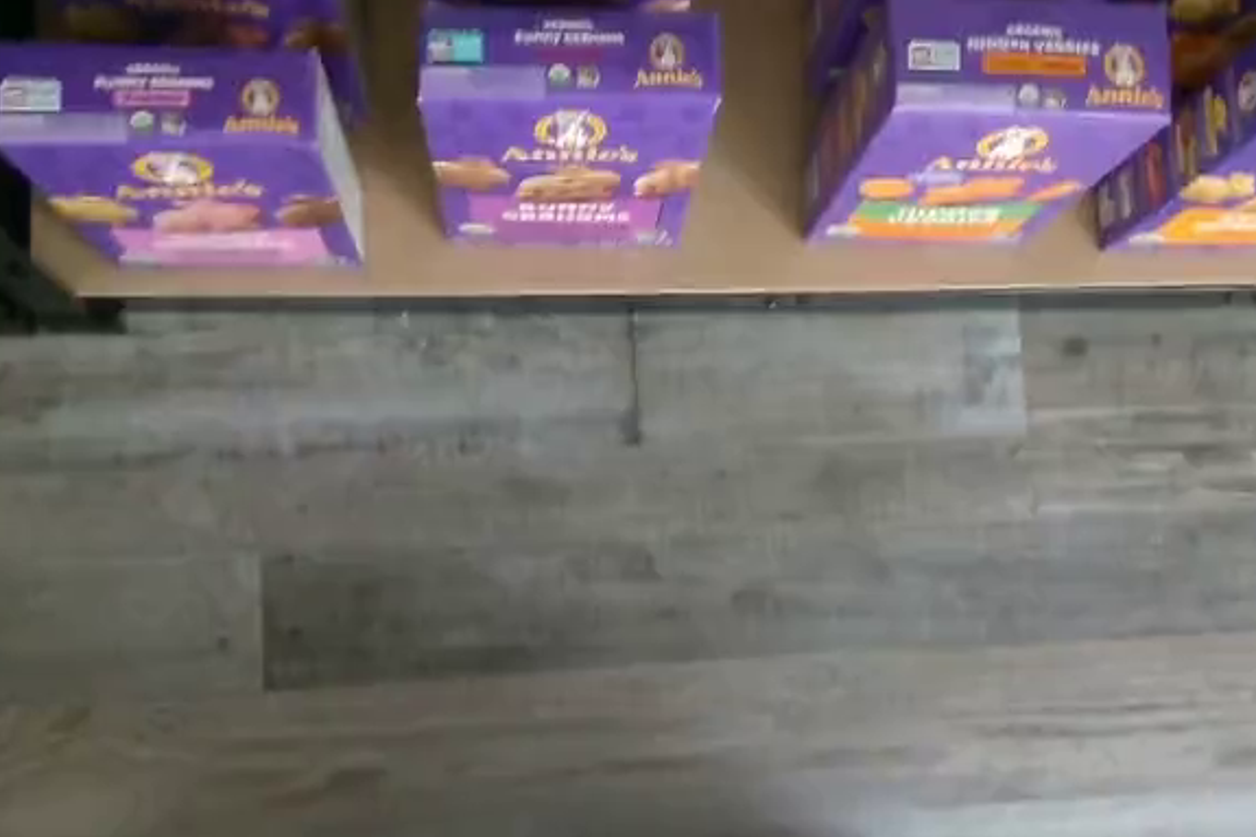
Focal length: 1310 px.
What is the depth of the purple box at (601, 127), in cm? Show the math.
Physical span ≈ 13.8 cm
Endpoints: (423, 124), (712, 130)
Span in the image = √((712 - 423)² + (130 - 124)²) = 289 px
Depth = focal length · physical span / span in the image = 1310 · 13.8 / 289 = 62.6 cm
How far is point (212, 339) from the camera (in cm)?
84.4
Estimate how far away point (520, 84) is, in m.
0.604
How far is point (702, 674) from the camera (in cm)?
84.3
